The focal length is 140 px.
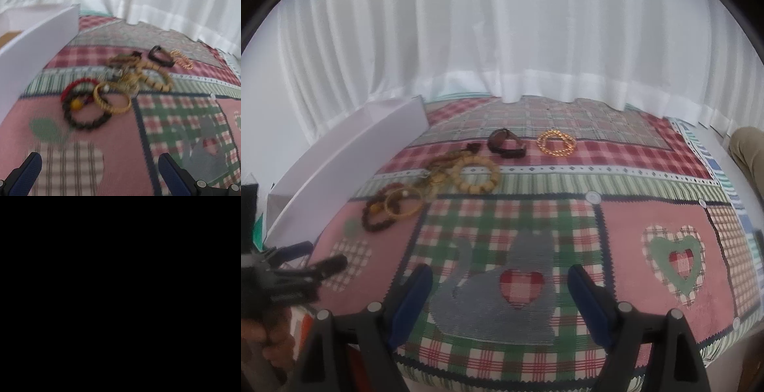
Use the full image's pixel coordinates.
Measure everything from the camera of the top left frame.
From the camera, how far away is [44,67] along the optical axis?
10.37 inches

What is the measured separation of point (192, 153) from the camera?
0.20 m

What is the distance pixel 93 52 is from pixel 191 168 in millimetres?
319

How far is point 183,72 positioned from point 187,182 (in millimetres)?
346

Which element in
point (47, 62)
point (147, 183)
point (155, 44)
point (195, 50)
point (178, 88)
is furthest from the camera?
point (195, 50)

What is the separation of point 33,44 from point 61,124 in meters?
0.15

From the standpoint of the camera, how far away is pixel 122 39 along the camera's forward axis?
40.2 cm

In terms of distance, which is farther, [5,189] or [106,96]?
[106,96]

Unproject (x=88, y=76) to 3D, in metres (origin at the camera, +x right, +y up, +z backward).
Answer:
(-0.061, 0.041, -0.265)

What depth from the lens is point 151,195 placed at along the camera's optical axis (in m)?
0.15

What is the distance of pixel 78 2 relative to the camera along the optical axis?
0.51m

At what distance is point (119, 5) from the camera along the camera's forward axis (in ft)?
1.66

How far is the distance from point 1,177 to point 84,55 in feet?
0.97

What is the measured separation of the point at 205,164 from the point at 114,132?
176mm

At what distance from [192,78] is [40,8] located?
49.1cm

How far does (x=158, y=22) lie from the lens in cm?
54.7

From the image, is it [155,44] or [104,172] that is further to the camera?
[155,44]

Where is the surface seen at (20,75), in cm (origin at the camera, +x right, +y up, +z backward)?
(-16.8, 4.4, -19.2)

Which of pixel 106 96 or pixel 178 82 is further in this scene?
pixel 178 82

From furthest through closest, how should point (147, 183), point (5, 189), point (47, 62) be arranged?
1. point (47, 62)
2. point (147, 183)
3. point (5, 189)

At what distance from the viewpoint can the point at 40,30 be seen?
206mm

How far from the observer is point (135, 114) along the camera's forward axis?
23.0 cm

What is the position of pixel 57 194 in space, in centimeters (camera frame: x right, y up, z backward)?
(-7.2, -11.5, -12.5)
